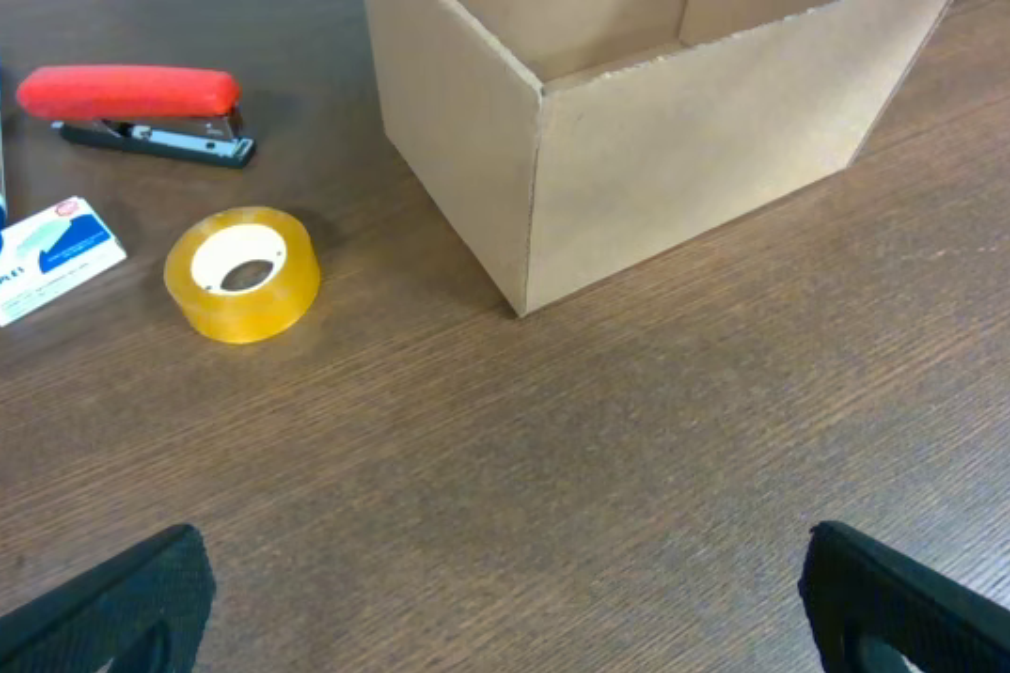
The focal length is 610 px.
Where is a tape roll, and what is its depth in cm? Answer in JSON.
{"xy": [226, 256], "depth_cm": 24.7}
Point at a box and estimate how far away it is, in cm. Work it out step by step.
Pixel: (55, 250)
Opposite edges: (17, 223), (57, 296)
Size in pixels = sqrt((57 - 17)^2 + (296 - 223)^2) = 83 px
Real size: about 3.3 cm
Distance from the camera = focal length * real size / size in pixels = 610 * 3.3 / 83 = 24.3 cm
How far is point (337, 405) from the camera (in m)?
0.22
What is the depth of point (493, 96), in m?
0.18
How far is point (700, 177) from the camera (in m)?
0.24
